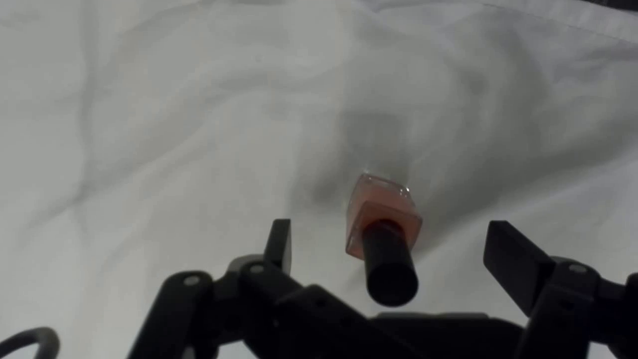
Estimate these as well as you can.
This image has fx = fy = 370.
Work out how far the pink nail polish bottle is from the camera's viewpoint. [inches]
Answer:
6.0 inches
